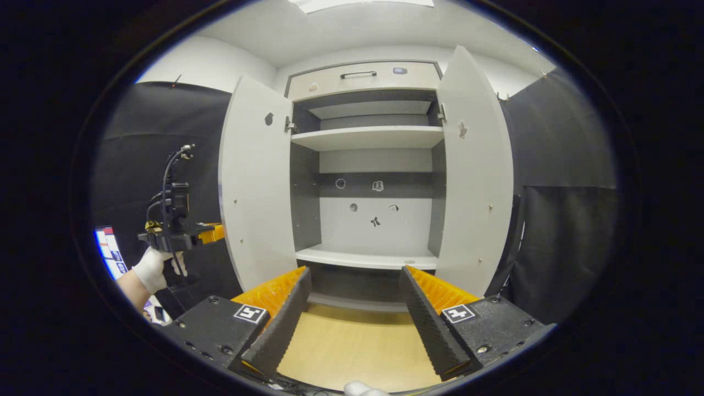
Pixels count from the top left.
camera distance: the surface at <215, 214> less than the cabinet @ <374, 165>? no
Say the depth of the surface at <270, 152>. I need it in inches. 17.7 in
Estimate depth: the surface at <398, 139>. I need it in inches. 20.3 in
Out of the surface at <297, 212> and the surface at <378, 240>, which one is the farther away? the surface at <378, 240>
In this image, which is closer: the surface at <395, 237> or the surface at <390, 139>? the surface at <390, 139>
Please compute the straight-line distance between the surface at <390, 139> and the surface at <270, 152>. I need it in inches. 14.5 in
